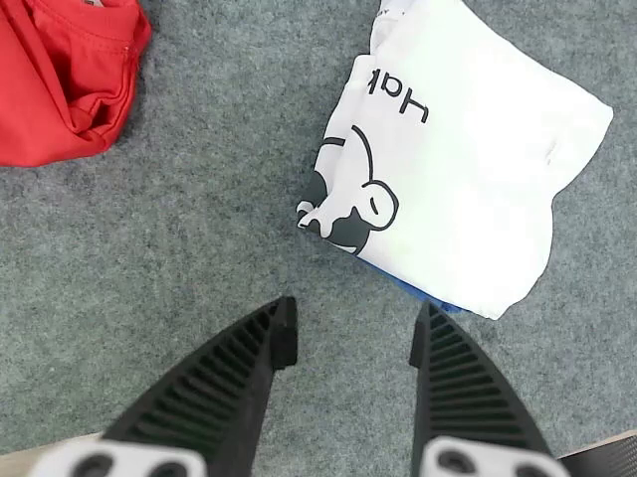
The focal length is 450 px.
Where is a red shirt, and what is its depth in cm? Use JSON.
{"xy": [60, 89], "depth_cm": 22.3}
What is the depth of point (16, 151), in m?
0.22
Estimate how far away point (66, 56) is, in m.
0.23
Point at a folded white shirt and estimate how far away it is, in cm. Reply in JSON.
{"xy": [469, 178], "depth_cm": 25.7}
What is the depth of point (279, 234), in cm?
28.1
